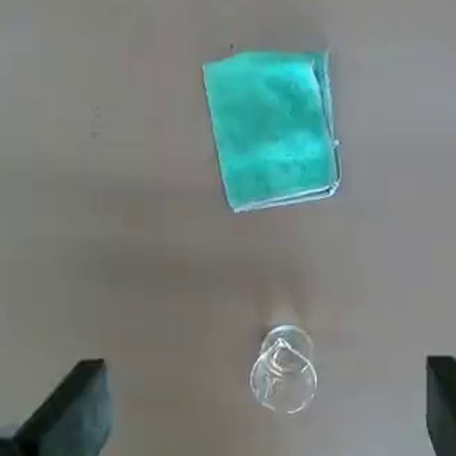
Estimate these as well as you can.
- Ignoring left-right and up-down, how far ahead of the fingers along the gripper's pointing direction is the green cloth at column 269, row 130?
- 37.3 cm
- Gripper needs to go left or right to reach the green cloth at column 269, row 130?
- Left
